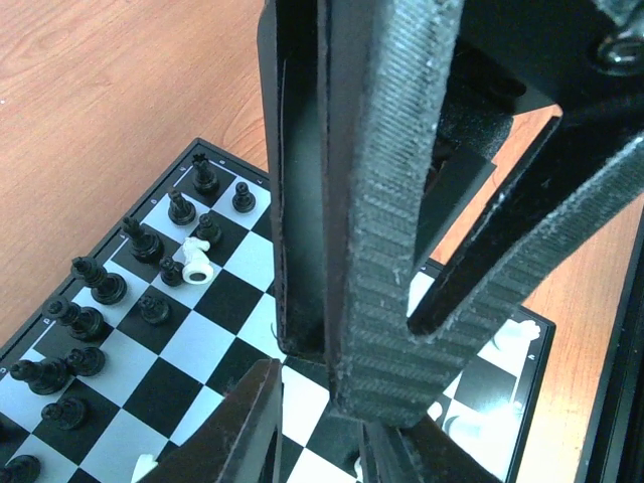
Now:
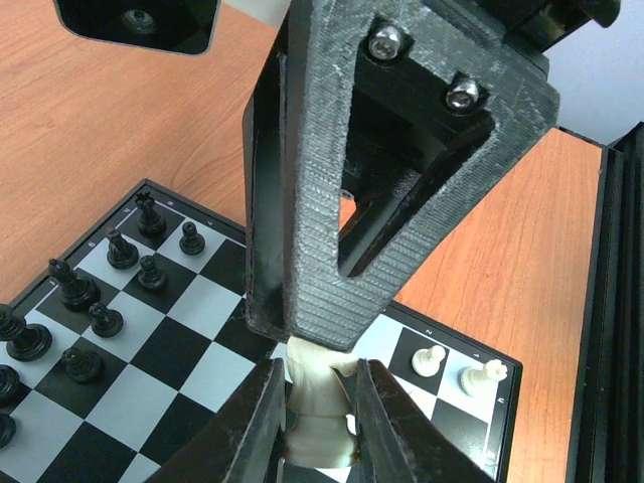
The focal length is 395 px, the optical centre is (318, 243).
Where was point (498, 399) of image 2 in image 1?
[529, 356]
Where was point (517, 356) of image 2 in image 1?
[551, 317]
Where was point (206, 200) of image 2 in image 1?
[254, 158]
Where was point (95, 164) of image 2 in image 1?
[150, 122]
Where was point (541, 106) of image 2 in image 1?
moved
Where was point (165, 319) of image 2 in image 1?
[222, 271]
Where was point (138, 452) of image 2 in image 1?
[204, 384]
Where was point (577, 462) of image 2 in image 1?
[600, 416]
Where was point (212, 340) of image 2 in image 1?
[264, 292]
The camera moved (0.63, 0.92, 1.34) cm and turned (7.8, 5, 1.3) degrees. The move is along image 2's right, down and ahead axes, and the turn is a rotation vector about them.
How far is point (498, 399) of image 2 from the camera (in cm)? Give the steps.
Same point in image 1: (529, 356)
Lens distortion: small
Corrected for the turn = (529, 356) rotated by (-7.8, -5, -1.3) degrees = (498, 406)
Shift in y = 406 - 399 = 7 px, too small to triangulate
Estimated depth: about 22.9 cm
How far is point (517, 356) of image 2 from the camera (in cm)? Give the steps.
Same point in image 1: (551, 317)
Lens distortion: small
Corrected for the turn = (551, 317) rotated by (-7.8, -5, -1.3) degrees = (516, 365)
Shift in y = 365 - 356 = 9 px, too small to triangulate
Estimated depth: about 26.4 cm
